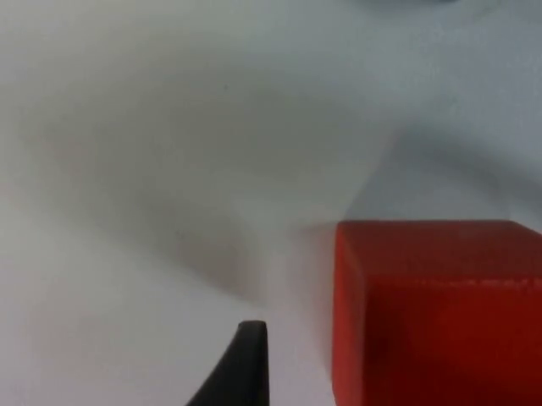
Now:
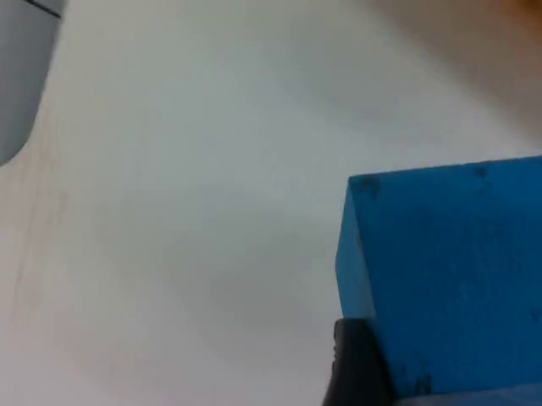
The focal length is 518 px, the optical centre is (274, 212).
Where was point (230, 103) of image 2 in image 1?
out of view
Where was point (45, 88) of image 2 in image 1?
out of view
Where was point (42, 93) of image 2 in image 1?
out of view
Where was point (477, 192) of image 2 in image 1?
moved
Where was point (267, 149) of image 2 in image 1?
out of view
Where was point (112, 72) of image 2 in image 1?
out of view
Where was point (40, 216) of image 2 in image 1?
out of view
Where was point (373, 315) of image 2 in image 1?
on the gripper
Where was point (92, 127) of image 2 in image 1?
out of view
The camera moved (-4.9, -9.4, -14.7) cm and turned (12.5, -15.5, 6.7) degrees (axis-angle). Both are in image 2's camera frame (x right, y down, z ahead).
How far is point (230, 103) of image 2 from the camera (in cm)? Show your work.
Same point in image 1: out of view, so can't triangulate
Depth ≈ 31.9 cm
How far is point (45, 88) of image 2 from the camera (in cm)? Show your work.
Same point in image 1: out of view, so can't triangulate
Depth ≈ 36.3 cm
